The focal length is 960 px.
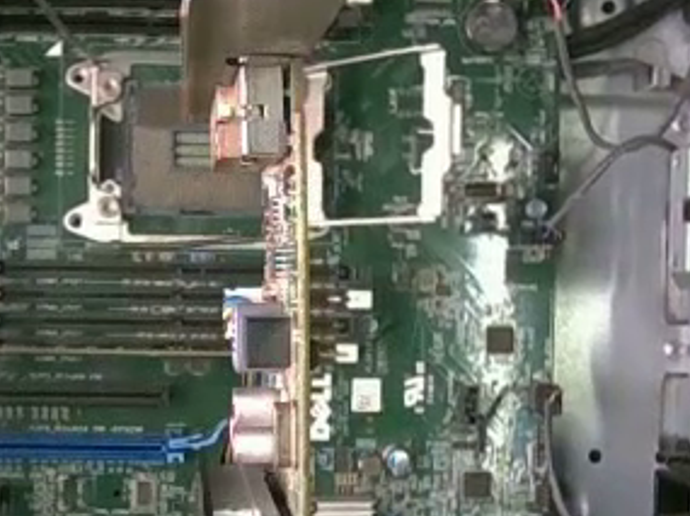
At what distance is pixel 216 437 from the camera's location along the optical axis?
14.34 inches

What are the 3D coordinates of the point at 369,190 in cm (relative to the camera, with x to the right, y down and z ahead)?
(0.8, -2.6, 38.3)

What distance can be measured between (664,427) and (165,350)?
0.212m

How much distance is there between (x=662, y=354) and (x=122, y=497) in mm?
231

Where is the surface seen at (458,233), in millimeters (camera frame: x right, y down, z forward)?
(43, -9, 388)

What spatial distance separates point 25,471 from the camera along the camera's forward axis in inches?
13.96

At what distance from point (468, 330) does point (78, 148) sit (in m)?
0.169

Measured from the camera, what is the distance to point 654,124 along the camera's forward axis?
420mm

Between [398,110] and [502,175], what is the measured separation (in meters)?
0.049

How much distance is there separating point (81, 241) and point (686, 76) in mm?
239

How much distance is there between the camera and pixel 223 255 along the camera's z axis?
371 millimetres

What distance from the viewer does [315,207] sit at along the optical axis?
373 millimetres

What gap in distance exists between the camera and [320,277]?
377mm

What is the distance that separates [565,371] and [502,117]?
0.108m

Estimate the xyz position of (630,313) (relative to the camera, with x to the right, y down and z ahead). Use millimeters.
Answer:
(117, 24, 416)

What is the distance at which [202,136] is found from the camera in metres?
0.370

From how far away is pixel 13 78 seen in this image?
1.167 feet

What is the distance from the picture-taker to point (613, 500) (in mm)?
411
